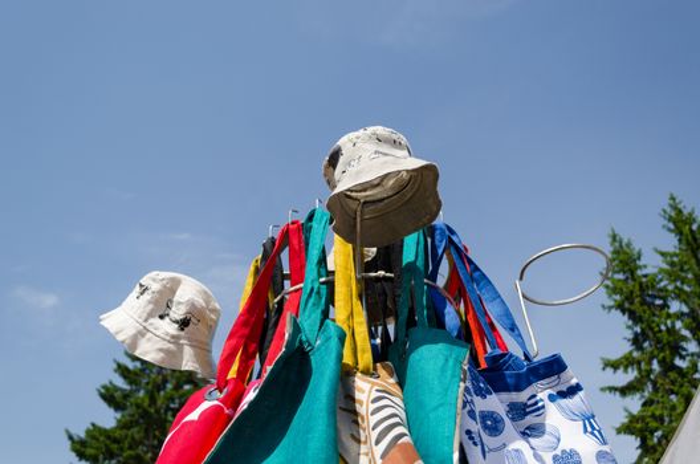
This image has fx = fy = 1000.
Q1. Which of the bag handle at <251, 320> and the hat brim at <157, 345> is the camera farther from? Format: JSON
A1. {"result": "hat brim"}

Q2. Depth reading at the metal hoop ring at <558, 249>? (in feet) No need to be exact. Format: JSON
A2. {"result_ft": 7}

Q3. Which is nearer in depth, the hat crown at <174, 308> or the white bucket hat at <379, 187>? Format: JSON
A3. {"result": "white bucket hat"}

